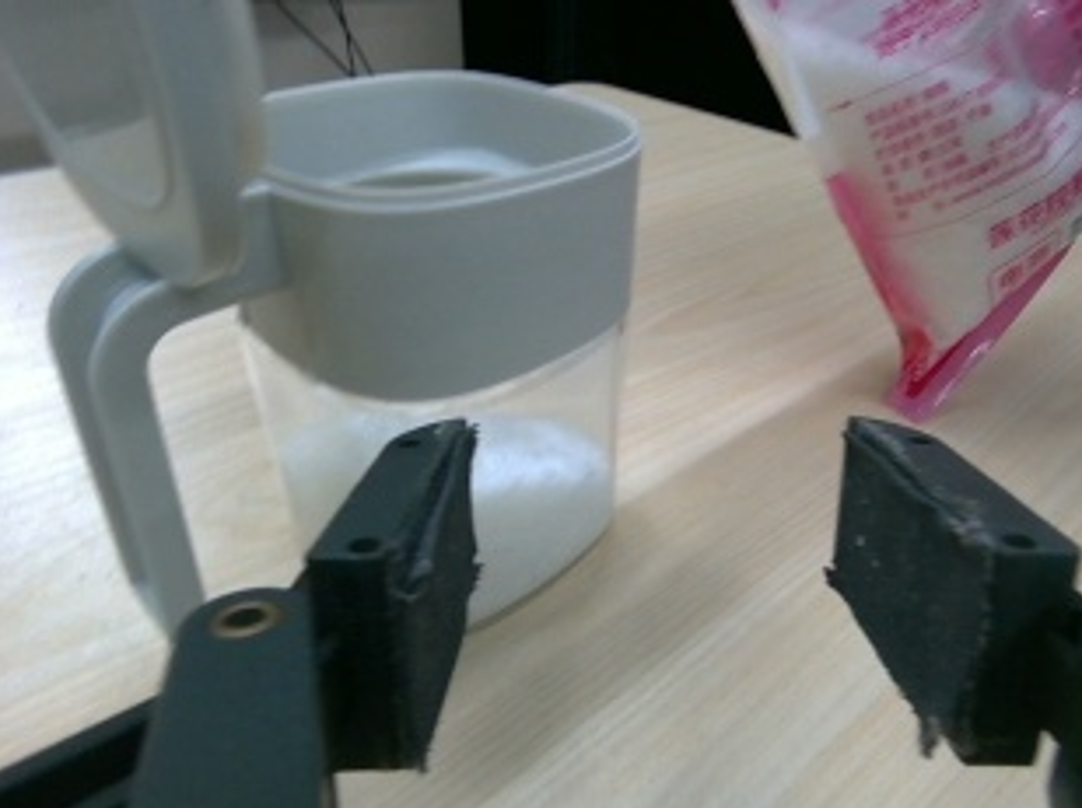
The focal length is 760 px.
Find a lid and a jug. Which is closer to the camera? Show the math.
Lid: at (131, 68), depth: about 8.6 cm
Jug: at (393, 211), depth: about 11.4 cm
Comparison: 8.6 < 11.4
Answer: lid
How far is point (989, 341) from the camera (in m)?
0.245
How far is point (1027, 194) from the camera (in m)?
0.213
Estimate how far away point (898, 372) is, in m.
0.272
